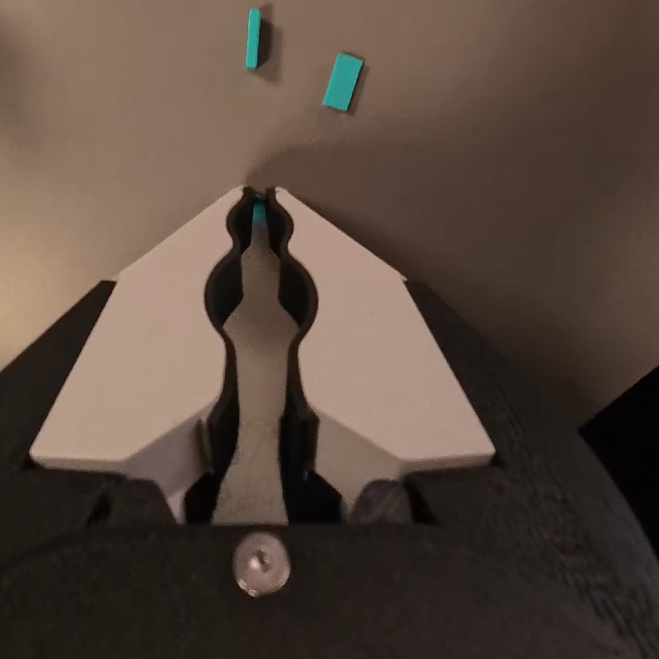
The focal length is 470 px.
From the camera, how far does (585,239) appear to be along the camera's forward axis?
18.0 cm

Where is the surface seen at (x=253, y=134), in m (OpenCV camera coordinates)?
(-0.025, -0.063, 0.140)

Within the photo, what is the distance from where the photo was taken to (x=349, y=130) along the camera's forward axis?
14.6cm

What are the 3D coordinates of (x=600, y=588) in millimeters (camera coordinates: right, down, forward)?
(28, 27, 63)

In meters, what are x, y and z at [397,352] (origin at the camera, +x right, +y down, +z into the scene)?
(0.011, 0.002, 0.085)

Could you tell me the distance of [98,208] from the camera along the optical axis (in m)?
0.14

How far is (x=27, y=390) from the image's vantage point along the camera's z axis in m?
0.07

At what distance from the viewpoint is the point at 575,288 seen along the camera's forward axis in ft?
0.61

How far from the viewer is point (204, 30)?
0.12 meters

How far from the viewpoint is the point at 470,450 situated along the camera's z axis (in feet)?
0.24

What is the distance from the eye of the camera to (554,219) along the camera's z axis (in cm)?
17.4

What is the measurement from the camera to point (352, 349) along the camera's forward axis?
0.275 feet

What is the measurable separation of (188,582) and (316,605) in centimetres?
1.3
